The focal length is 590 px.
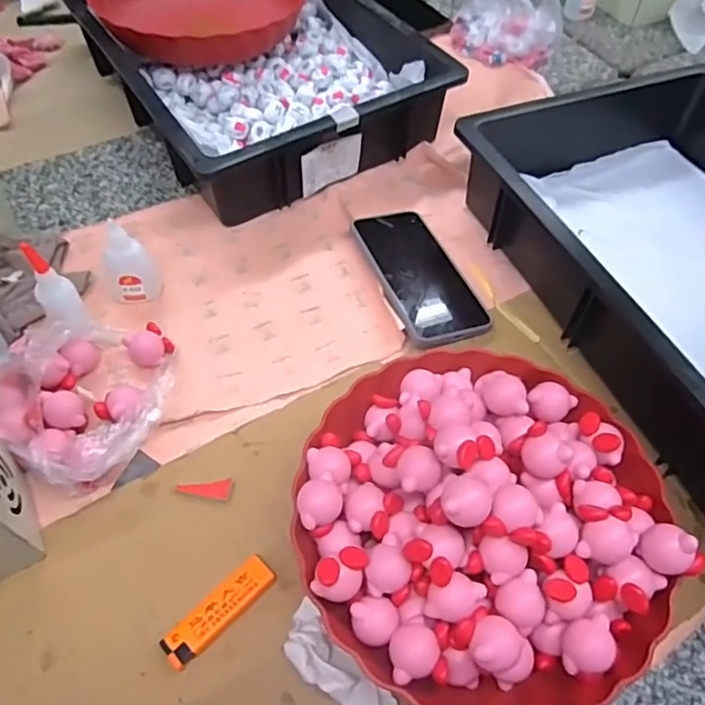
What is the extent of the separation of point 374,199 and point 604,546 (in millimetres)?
416

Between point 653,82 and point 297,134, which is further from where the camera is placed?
point 653,82

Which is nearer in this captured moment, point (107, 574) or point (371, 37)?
point (107, 574)

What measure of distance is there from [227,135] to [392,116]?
189 millimetres

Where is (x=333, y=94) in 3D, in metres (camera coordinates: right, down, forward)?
(-0.022, -0.295, 0.678)

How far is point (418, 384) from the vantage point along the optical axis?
443mm

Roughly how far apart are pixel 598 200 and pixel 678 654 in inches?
16.99

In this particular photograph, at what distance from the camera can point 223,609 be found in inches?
15.31

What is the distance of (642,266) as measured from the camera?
1.901 feet

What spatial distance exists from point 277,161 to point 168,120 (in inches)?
4.45

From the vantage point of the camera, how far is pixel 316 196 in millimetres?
646

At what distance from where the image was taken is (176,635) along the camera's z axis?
1.243ft

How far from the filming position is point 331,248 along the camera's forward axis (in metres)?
0.60

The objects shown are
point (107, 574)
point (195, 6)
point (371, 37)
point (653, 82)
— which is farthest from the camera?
point (195, 6)

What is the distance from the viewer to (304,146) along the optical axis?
576mm

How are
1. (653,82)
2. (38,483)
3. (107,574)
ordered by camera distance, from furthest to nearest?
(653,82), (38,483), (107,574)

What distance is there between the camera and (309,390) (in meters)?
0.50

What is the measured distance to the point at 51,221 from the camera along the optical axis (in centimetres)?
63.2

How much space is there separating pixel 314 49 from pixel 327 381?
1.545 feet

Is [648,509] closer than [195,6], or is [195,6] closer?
[648,509]

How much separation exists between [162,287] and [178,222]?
88mm

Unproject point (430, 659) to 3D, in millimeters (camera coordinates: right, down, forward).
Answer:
(45, 178, 344)

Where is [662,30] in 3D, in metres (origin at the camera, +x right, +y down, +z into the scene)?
(0.454, -0.471, 0.867)
